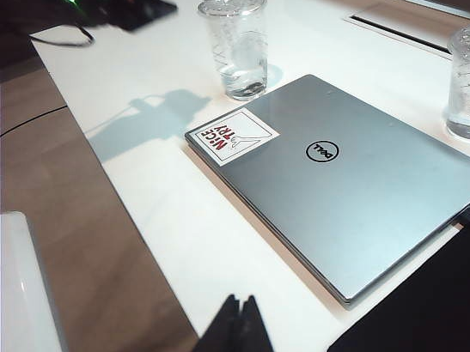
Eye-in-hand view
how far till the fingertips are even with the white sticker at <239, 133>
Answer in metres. 0.408 m.
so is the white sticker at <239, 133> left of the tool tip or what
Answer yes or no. Yes.
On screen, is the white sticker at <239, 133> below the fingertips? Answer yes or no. No.
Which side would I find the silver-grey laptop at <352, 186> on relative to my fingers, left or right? Right.
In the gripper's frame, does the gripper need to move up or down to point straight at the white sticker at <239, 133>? Down.
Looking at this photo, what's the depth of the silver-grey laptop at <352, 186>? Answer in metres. 0.435 m.
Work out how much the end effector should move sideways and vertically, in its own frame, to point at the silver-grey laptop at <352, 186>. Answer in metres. 0.084 m to the right / 0.171 m down.
